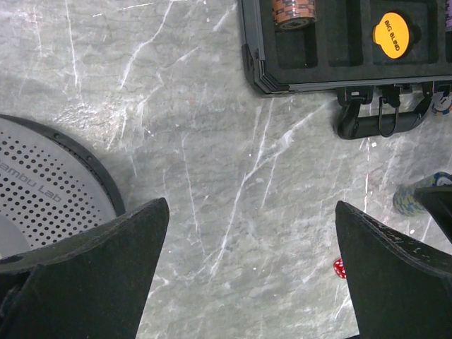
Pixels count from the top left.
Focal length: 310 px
From the fingertips, the distance to the grey perforated disc comes to 15.1 centimetres.
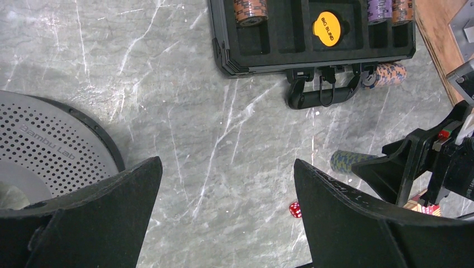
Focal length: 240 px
From the fingertips, the distance to the grey perforated disc comes to 15.8 centimetres.
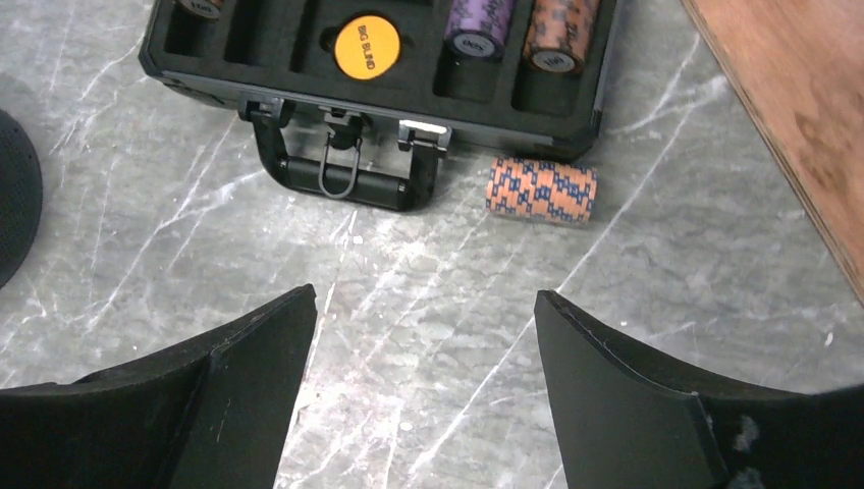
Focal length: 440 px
From the fingertips, the distance to the black case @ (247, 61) comes to 27.8 centimetres.
